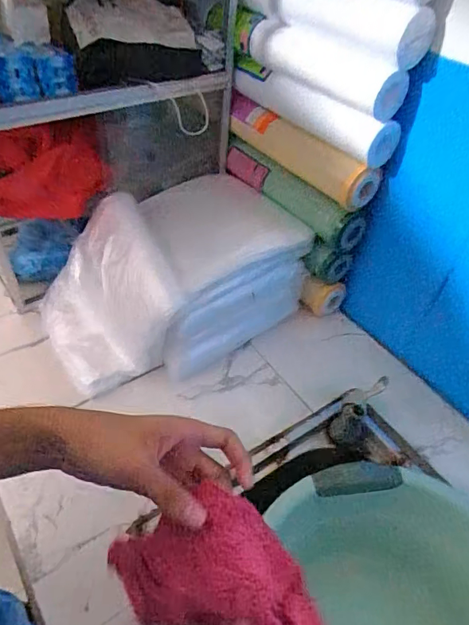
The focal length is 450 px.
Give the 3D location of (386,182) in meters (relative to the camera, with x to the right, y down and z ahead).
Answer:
(0.207, -0.177, 0.611)

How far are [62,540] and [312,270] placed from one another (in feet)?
1.67

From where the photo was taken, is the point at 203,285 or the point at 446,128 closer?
the point at 446,128

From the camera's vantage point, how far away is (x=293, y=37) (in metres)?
0.63

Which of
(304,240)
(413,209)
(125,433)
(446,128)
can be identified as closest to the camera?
(125,433)

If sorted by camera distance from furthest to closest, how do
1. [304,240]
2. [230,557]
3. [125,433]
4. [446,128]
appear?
[304,240] → [446,128] → [125,433] → [230,557]

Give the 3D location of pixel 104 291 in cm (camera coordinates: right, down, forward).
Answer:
(-19.2, -3.1, 66.4)

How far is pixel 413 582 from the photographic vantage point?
1.816 feet

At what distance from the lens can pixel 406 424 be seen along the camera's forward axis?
0.64 meters

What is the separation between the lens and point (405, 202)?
610 millimetres

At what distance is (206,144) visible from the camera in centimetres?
79.8

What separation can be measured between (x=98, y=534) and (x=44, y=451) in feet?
0.79

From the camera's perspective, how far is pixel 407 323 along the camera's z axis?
27.33 inches

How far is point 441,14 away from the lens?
49.2 cm

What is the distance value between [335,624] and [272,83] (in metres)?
0.76

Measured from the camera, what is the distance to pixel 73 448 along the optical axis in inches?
12.81

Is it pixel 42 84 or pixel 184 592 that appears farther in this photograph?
pixel 42 84

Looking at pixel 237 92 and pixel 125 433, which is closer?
pixel 125 433

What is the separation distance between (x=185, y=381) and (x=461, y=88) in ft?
1.67

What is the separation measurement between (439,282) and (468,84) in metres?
0.26

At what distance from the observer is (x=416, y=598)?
547 mm

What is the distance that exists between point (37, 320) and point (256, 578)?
57.1cm

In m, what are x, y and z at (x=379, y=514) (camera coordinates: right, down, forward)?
(0.186, 0.259, 0.576)
